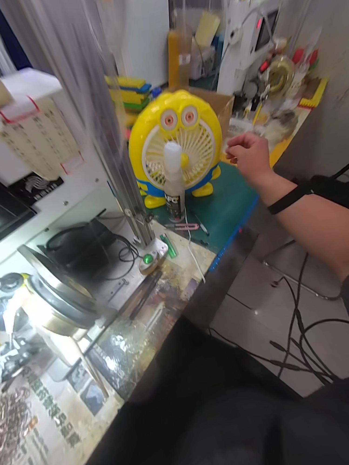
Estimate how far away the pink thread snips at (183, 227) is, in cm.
49.4
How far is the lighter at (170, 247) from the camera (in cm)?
46.3
